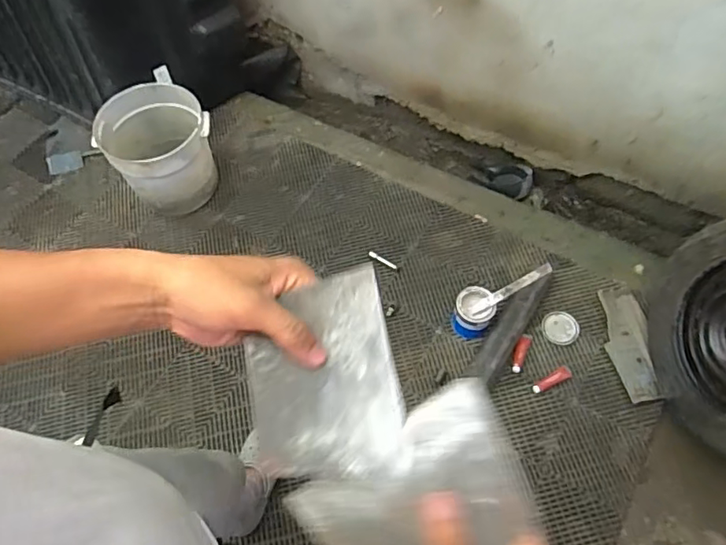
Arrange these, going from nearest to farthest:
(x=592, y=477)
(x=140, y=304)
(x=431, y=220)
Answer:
(x=140, y=304)
(x=592, y=477)
(x=431, y=220)

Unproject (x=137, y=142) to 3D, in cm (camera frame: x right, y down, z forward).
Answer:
(-71.5, -41.3, 175.3)

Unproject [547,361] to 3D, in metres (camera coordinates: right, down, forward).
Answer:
(0.510, 0.244, 1.526)

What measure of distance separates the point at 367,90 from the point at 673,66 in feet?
3.483

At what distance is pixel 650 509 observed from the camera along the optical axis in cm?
133.6

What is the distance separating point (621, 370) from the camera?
4.897 ft

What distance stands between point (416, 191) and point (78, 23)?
112.6 centimetres

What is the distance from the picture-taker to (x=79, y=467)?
0.364m

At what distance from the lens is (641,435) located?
1414 mm

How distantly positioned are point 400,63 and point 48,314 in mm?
1745

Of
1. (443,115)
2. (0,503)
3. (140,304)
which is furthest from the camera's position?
(443,115)

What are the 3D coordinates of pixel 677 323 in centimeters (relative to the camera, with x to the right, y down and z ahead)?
(80.4, 13.0, 141.3)

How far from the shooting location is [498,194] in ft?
6.194

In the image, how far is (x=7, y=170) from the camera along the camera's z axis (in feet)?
6.382

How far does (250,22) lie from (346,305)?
79.65 inches

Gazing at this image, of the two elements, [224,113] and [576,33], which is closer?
[576,33]

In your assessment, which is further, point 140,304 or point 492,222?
point 492,222

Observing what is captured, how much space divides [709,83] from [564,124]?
423 mm

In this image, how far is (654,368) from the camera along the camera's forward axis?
147.5cm

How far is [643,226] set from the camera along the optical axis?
6.278 ft

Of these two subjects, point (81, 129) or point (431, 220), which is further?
point (81, 129)

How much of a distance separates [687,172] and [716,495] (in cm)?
90.5

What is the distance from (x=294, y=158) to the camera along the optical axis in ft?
6.362
